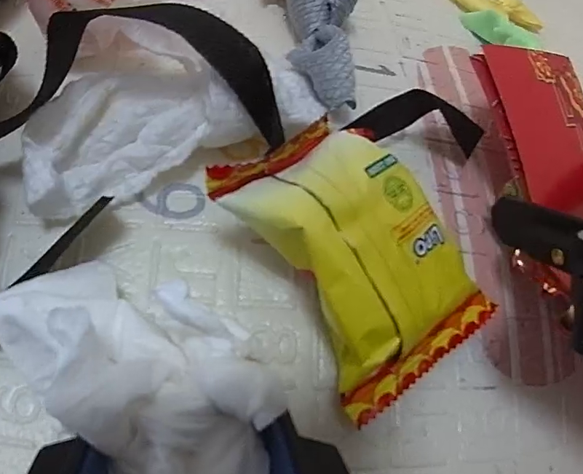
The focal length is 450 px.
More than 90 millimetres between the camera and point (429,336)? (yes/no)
Yes.

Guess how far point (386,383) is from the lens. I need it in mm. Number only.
120

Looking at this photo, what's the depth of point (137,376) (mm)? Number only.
92

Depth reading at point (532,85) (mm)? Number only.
149

